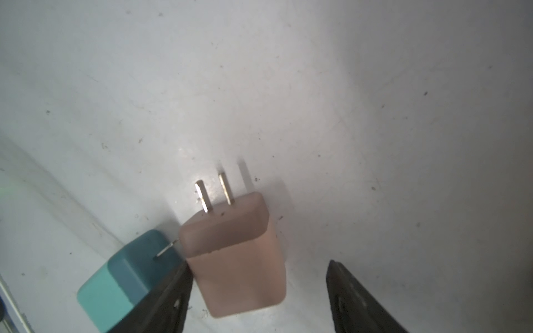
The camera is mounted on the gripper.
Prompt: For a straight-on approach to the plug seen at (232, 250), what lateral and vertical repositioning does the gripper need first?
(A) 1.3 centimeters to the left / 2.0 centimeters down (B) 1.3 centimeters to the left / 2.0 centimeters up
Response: B

